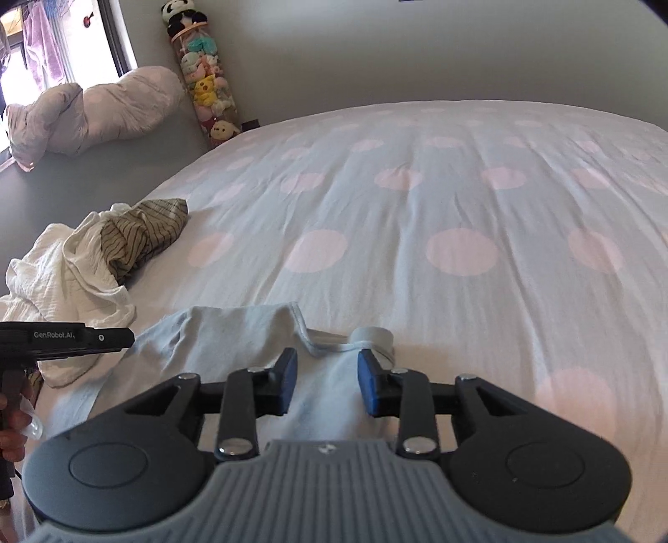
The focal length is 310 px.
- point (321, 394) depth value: 17 centimeters.
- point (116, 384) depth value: 20 centimeters.
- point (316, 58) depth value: 151 centimeters.
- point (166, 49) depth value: 140 centimeters.
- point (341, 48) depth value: 143 centimeters.
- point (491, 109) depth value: 69 centimeters.
